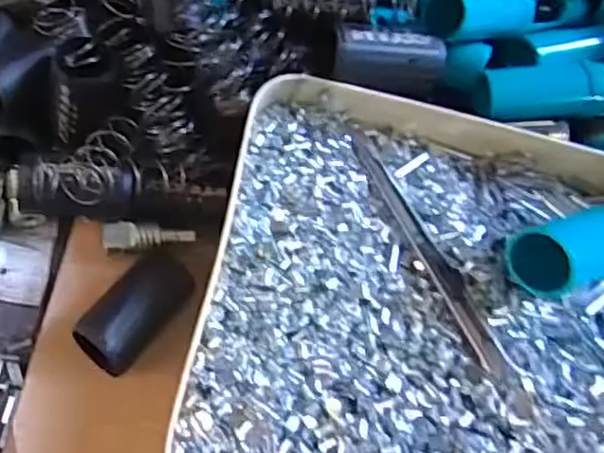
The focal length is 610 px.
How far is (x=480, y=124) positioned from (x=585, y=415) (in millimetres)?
145

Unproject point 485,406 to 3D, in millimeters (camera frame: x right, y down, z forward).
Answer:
(75, 75, 305)

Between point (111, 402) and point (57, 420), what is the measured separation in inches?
1.09

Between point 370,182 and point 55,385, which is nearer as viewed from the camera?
point 55,385

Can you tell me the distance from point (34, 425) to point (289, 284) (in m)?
0.142

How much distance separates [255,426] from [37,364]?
0.120m

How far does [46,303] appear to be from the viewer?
32.1cm

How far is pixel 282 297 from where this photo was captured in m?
0.294

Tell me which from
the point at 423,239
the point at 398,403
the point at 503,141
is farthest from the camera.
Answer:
the point at 503,141

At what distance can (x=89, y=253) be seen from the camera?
335 millimetres

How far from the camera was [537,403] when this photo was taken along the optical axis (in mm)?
307

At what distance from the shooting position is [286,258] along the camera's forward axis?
0.998 feet

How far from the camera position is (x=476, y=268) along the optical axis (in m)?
0.326

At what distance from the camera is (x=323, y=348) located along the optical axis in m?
0.290

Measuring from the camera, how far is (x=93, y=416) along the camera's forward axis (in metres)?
0.307

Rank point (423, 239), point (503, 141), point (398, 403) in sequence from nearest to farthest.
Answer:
point (398, 403) → point (423, 239) → point (503, 141)

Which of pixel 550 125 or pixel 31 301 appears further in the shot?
pixel 550 125

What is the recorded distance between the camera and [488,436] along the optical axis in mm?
301

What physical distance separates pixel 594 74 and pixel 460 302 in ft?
0.517

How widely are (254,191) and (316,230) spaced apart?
3.7 cm

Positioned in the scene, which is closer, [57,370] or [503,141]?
[57,370]

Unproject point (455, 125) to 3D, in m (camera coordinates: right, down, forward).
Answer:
(0.081, -0.058, 0.359)

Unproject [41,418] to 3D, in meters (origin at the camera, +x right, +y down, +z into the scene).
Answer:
(-0.129, 0.094, 0.296)
